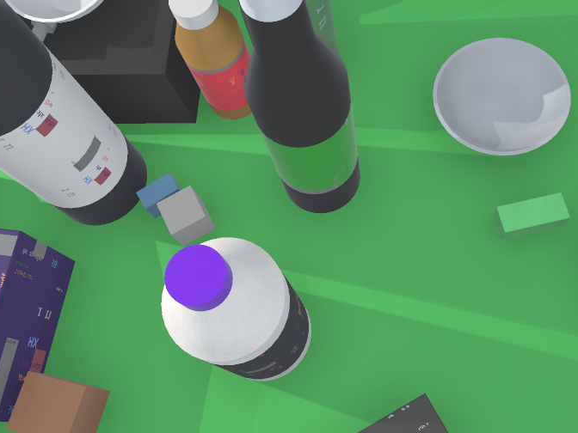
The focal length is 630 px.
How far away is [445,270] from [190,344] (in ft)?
0.667

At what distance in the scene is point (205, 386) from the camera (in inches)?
17.63

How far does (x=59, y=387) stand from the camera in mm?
425

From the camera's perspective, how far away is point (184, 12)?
40.9 cm

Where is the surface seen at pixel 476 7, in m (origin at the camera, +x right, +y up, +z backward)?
(0.157, 0.175, -0.517)

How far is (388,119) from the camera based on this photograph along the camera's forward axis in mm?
495

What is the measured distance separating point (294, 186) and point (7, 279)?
0.198 m

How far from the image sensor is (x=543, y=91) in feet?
1.546

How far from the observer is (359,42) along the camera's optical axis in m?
0.524

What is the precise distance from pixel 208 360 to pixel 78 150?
17.1 centimetres

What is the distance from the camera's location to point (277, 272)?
343 millimetres

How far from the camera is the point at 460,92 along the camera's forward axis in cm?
48.7

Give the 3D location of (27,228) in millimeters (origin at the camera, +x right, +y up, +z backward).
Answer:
(-209, -10, -513)

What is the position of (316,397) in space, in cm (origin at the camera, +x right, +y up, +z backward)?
(1.9, -12.5, -43.3)

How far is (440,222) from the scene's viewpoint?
460 mm
